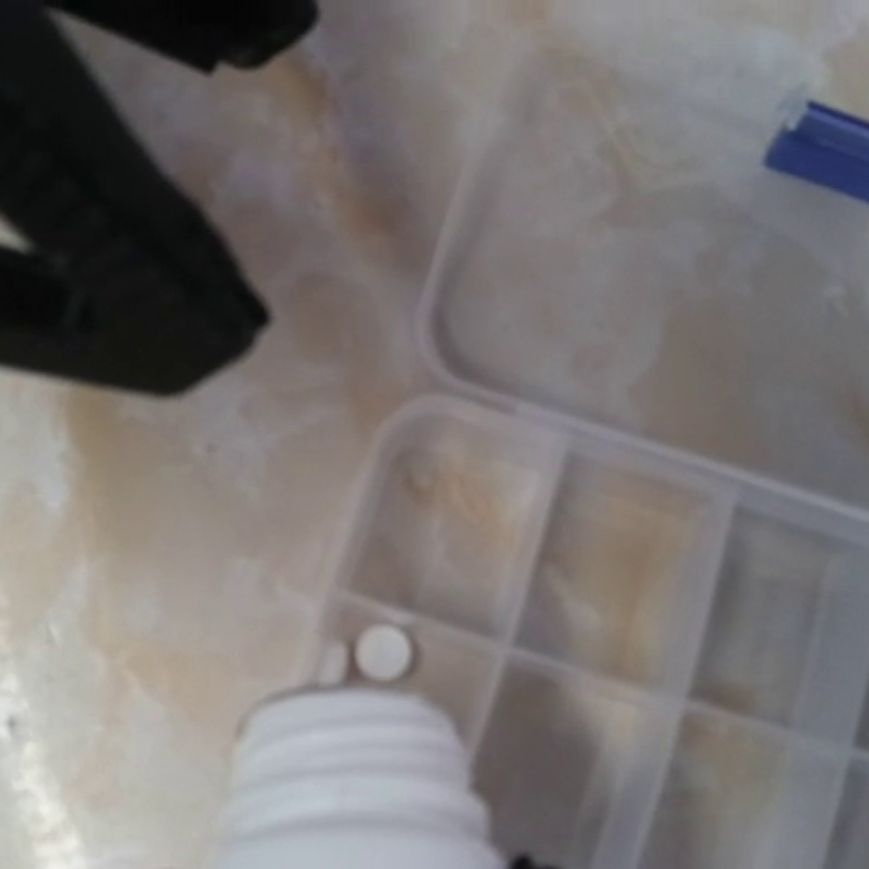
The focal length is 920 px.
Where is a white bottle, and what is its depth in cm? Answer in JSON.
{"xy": [350, 779], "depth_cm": 8.6}
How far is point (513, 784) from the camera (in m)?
0.134
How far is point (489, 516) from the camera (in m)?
0.146
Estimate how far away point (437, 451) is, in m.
0.149
